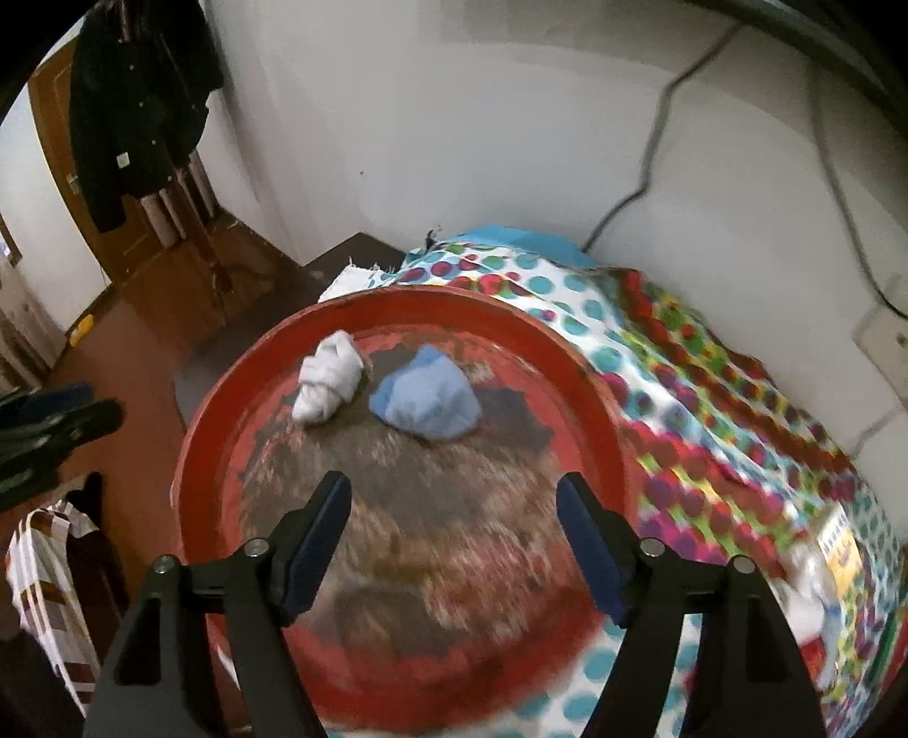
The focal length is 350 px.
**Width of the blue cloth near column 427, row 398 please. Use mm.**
~59 millimeters.

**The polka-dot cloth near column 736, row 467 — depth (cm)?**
~21.4 centimeters.

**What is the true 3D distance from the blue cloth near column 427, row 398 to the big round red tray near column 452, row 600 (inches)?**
~5.2 inches.

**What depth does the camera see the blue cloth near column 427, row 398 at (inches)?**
~8.7 inches.

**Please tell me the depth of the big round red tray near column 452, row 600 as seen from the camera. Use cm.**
~18.9 centimeters.

